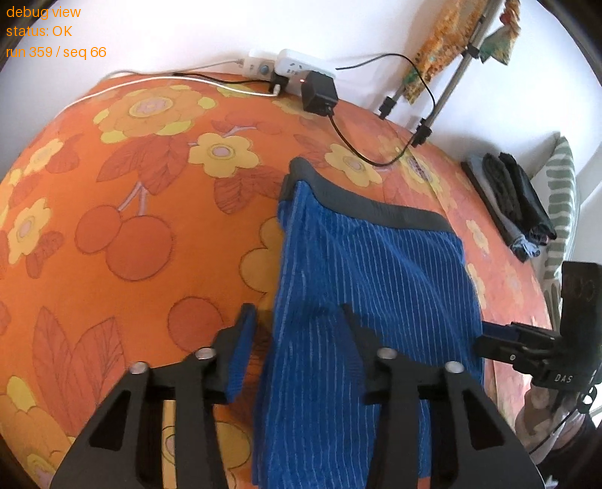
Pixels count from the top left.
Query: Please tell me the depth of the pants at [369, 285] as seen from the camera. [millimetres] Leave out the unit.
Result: 148
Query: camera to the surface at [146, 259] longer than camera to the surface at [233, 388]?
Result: yes
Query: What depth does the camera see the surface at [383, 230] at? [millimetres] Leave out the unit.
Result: 177
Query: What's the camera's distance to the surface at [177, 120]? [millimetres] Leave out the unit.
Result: 201
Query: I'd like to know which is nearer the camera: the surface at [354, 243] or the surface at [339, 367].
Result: surface at [339, 367]
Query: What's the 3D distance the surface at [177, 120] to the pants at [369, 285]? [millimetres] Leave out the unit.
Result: 250
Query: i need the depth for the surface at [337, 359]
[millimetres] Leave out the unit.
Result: 113
